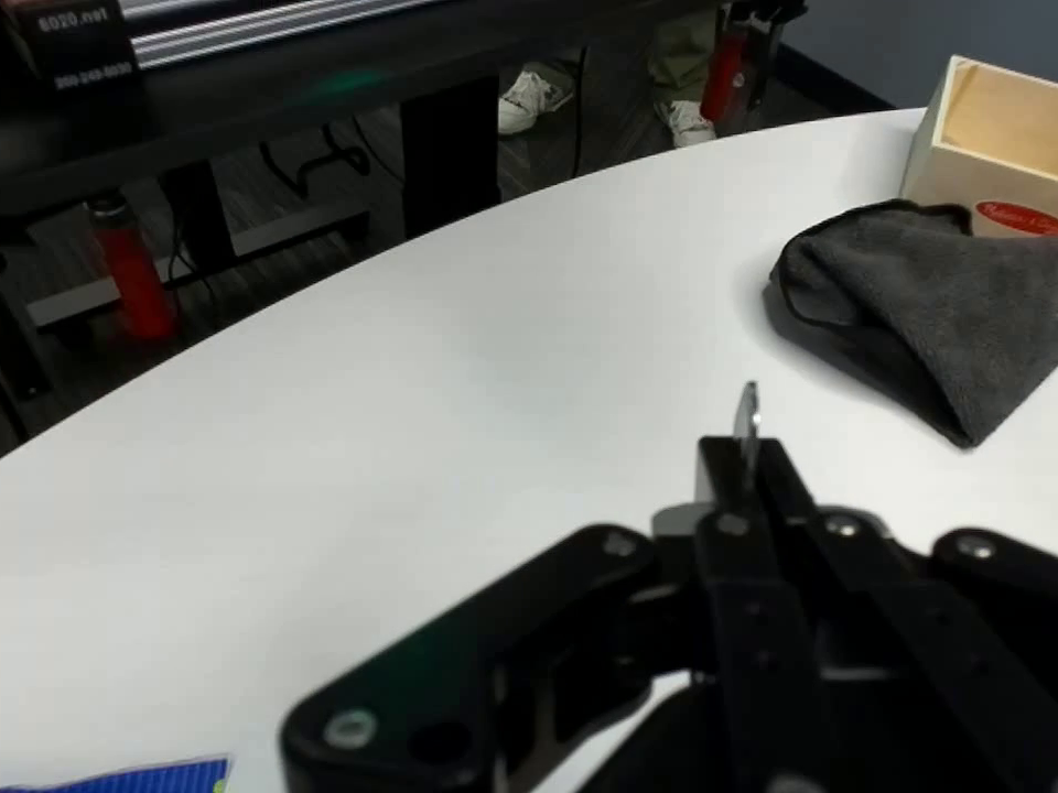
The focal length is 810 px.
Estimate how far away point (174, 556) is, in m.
0.31
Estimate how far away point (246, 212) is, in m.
1.58
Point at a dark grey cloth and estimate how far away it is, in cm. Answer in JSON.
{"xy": [948, 312], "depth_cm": 39.2}
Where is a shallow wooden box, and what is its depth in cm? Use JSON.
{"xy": [996, 169], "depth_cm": 46.2}
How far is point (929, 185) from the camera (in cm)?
48.4
